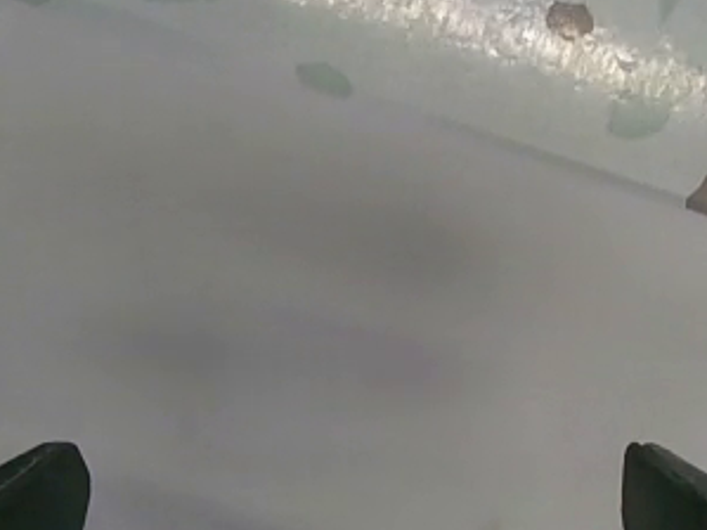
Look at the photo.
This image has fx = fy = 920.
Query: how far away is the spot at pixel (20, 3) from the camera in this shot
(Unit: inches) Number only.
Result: 6.9
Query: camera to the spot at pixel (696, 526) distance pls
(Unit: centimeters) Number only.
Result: 10.9
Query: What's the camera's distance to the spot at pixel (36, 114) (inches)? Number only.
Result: 7.1
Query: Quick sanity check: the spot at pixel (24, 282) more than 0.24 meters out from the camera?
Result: no
